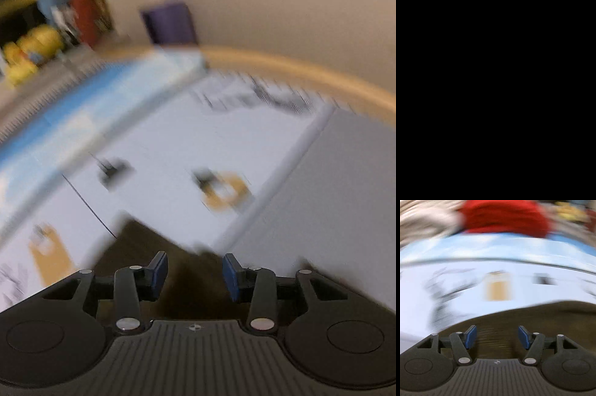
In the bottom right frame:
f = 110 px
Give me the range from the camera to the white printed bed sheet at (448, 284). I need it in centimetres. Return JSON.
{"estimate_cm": 32.0}

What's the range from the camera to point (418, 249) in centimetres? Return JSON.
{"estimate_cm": 45.6}

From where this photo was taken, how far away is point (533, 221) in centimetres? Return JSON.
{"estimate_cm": 52.4}

